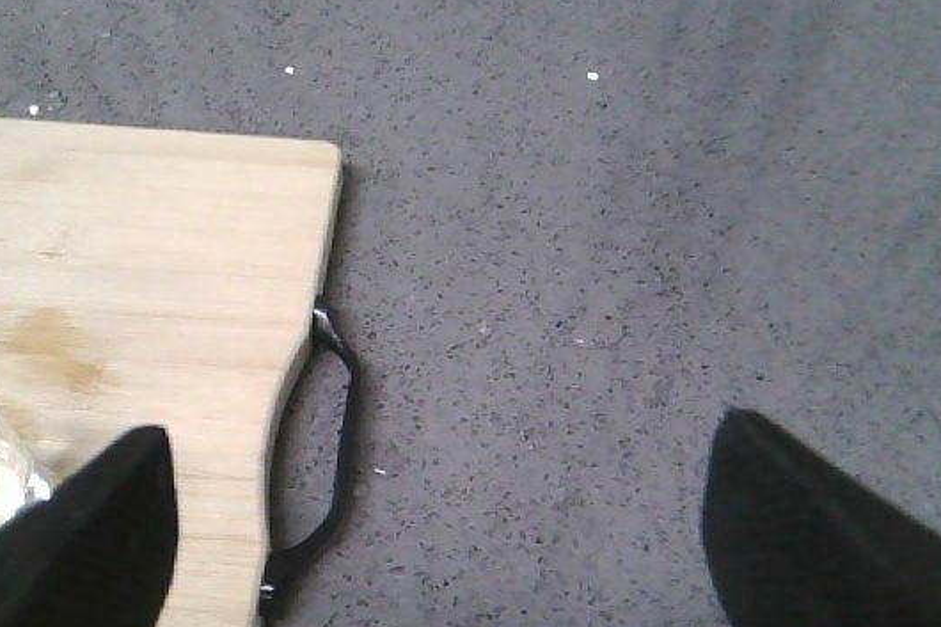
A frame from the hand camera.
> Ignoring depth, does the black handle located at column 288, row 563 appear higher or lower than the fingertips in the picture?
The black handle located at column 288, row 563 is lower in the picture.
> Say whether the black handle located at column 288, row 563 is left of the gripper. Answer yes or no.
yes
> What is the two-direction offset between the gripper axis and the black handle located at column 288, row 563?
It's 48 millimeters to the left and 114 millimeters down.
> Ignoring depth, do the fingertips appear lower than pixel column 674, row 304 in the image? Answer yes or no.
Yes.
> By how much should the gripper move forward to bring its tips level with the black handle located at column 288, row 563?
Looks like 118 millimeters.
